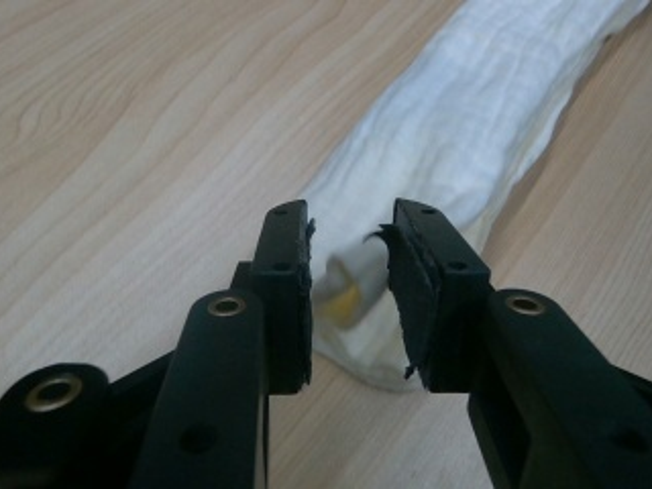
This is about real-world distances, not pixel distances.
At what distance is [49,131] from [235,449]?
19.1 centimetres

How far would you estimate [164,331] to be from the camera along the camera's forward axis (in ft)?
0.502

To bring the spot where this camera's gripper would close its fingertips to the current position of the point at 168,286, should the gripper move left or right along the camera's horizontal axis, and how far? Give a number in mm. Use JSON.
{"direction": "left", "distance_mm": 66}

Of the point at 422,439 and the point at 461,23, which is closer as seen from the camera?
the point at 422,439

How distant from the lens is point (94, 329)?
15.1cm

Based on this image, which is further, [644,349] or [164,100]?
[164,100]

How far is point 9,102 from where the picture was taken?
0.193 meters

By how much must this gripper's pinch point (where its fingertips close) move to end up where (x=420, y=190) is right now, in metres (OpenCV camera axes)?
(0.025, -0.021, 0.047)

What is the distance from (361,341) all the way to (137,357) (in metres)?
0.076

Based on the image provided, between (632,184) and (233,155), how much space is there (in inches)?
7.09

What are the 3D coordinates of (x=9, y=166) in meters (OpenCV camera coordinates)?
(-0.130, -0.032, 0.178)

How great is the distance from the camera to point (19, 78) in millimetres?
200

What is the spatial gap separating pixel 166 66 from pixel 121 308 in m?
0.122

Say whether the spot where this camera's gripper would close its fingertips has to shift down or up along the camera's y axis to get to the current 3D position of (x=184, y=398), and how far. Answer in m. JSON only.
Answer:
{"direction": "down", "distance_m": 0.017}

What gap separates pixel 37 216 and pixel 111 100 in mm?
64

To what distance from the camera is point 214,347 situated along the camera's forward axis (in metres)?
0.064

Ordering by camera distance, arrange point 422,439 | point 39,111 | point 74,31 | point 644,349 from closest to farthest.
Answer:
1. point 422,439
2. point 644,349
3. point 39,111
4. point 74,31

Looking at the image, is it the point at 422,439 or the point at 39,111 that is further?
the point at 39,111

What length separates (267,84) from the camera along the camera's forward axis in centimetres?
21.1

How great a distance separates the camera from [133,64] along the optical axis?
21.0cm

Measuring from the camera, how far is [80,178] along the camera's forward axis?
0.178 m

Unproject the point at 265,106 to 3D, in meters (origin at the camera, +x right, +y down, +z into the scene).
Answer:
(-0.028, -0.064, 0.204)

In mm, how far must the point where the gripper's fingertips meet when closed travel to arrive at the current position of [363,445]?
69

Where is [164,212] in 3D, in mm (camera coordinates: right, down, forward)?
(-64, -13, 174)

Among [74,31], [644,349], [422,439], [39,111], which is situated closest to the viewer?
[422,439]

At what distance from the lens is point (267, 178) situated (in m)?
0.186

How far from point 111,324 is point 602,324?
180 millimetres
